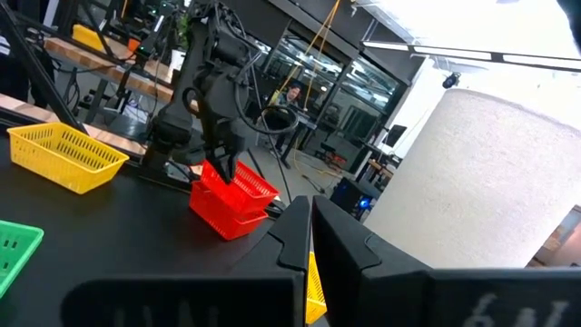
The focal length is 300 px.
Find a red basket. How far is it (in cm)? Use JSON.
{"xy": [234, 225], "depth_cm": 58.5}
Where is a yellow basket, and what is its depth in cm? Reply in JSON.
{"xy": [83, 169], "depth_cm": 48.1}
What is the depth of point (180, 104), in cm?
63.6
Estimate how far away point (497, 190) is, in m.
0.25
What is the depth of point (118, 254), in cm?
42.5
